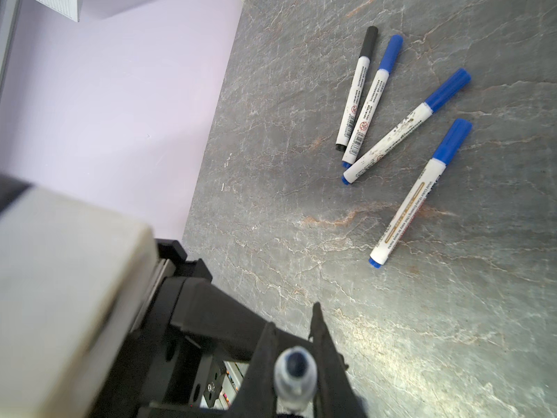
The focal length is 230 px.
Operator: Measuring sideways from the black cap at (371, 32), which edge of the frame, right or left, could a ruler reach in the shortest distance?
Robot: Right
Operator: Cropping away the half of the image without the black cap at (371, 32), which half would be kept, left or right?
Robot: Right
